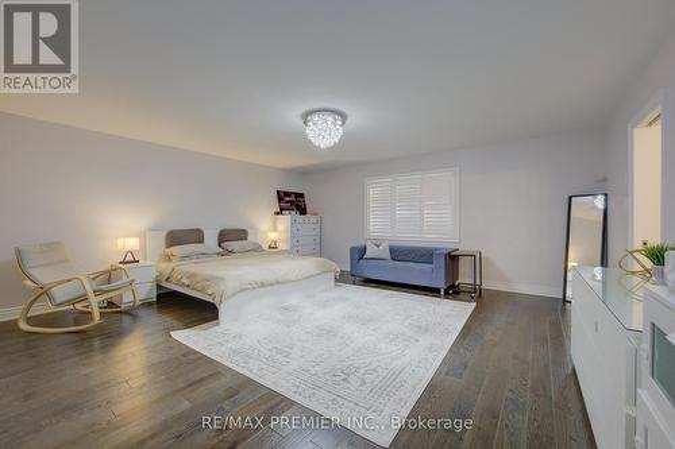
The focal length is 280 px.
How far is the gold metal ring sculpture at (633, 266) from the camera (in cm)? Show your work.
Edges: (617, 265), (653, 265)
Actual size ≈ 21.1 cm
Size in the image = 653 - 617 = 36 px
Distance = focal length × actual size / size in the image = 280 × 21.1 / 36 = 164.1 cm
